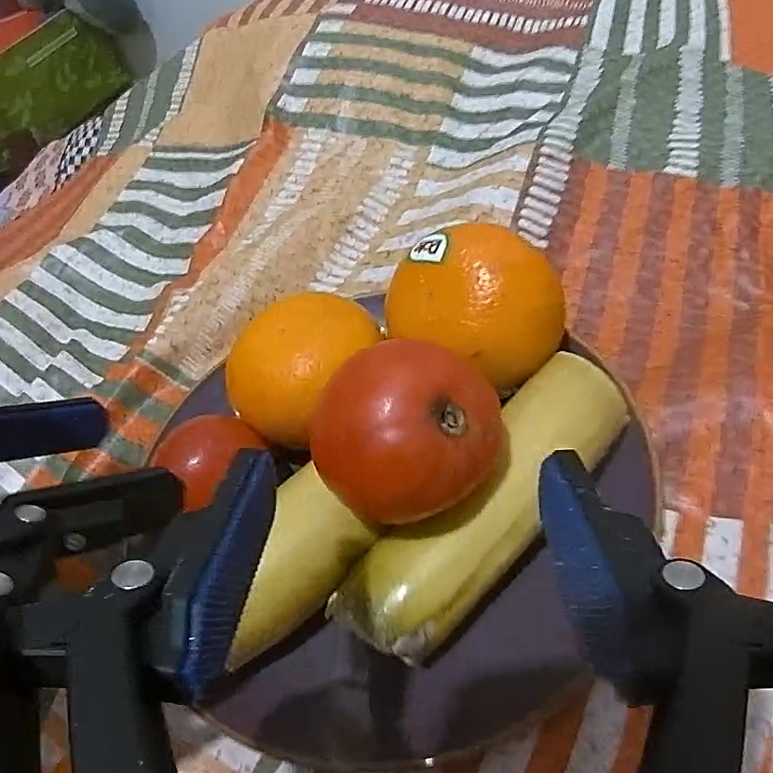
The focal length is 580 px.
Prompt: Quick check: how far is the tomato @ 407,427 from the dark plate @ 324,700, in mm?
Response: 94mm.

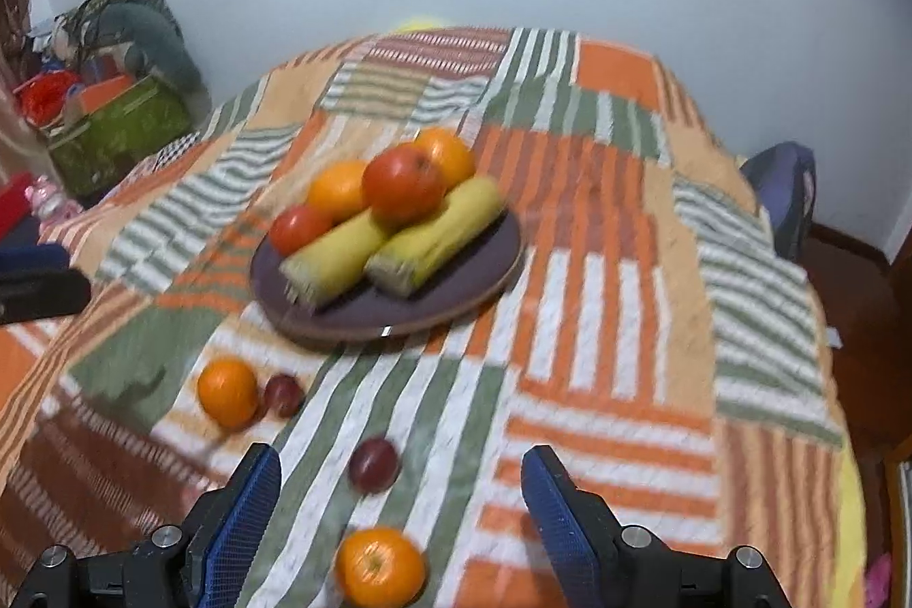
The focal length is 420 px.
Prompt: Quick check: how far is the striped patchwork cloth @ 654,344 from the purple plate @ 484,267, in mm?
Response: 114mm.

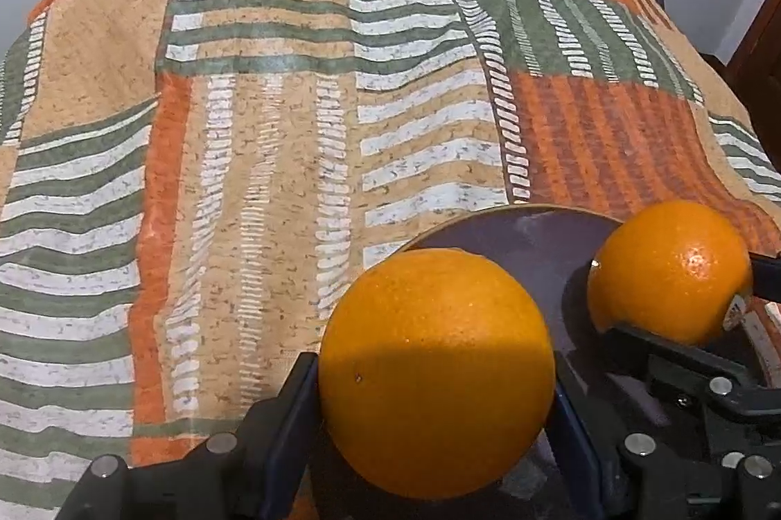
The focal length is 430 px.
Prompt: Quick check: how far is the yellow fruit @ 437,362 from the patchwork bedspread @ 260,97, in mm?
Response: 194mm.

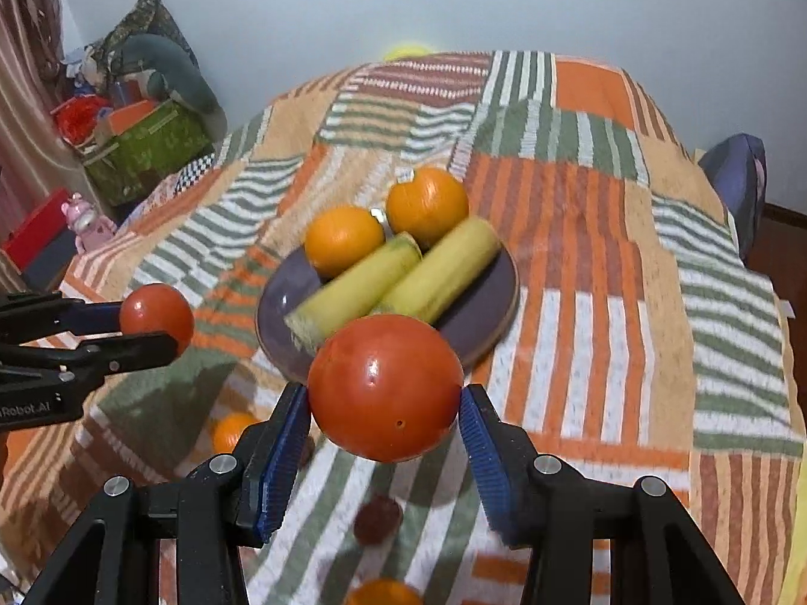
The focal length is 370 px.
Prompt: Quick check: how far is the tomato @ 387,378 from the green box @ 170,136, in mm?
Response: 1624mm.

